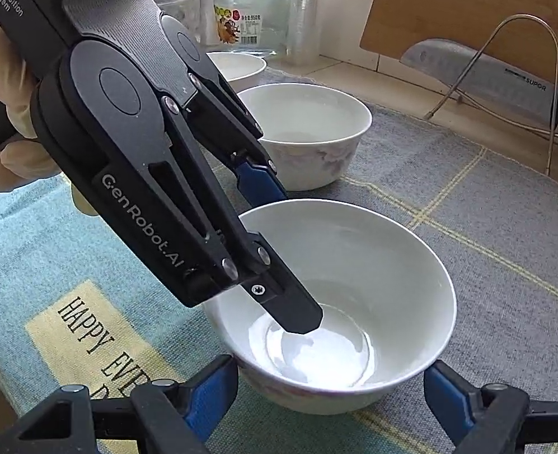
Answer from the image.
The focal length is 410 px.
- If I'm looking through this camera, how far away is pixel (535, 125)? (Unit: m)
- ~0.377 m.
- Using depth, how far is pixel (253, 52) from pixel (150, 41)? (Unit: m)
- ~0.455 m.
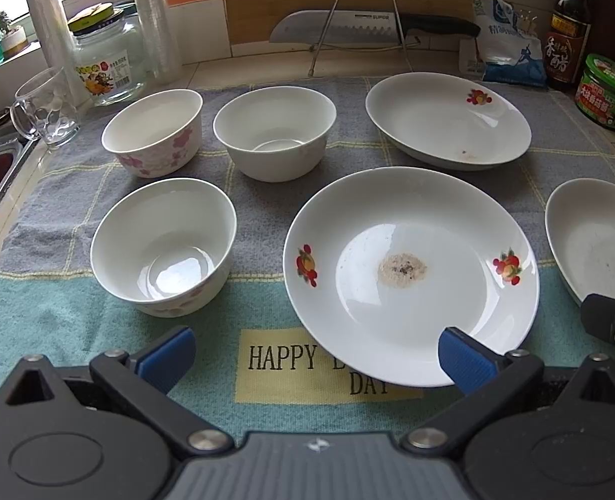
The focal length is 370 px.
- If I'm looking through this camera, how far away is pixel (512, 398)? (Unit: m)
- ~0.072 m.
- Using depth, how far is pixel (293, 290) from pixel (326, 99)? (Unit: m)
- ~0.197 m.
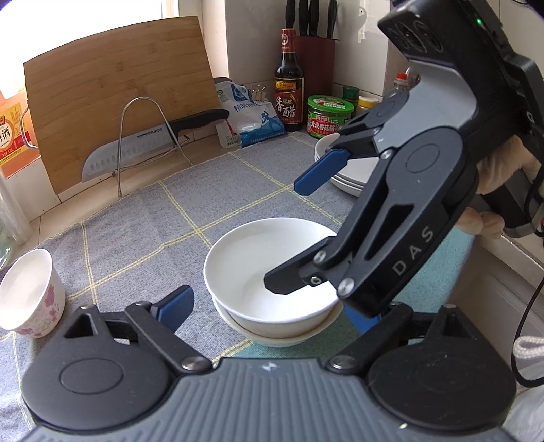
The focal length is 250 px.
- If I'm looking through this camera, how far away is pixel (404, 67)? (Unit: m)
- ~0.467 m.
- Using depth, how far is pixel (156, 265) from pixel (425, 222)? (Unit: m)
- ~0.276 m.
